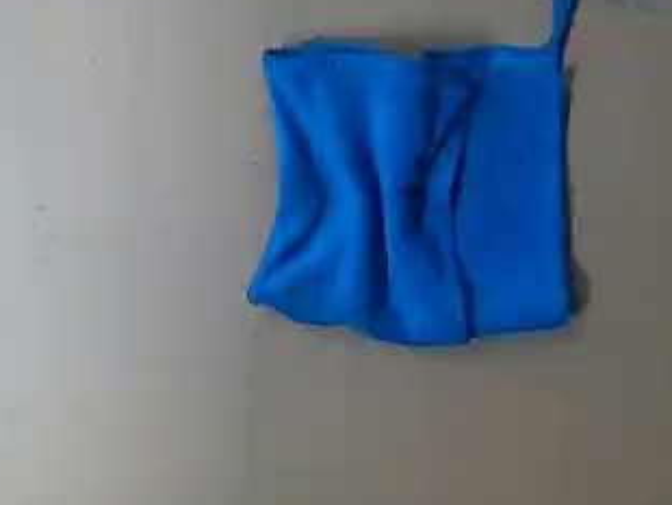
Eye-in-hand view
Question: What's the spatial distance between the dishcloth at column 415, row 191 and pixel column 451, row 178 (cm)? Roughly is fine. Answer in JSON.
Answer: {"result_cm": 2}

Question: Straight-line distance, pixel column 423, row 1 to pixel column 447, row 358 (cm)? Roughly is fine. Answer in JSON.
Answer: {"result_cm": 18}

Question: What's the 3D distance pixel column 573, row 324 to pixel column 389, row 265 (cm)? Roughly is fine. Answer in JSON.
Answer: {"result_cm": 10}

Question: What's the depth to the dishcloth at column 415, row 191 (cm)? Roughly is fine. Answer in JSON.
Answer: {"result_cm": 41}

